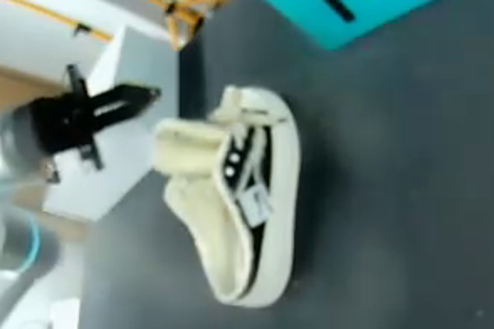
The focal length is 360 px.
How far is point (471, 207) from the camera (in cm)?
21.0
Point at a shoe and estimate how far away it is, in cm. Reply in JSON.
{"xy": [237, 200], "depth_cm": 33.4}
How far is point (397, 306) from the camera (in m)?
0.24
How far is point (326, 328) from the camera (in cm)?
29.4
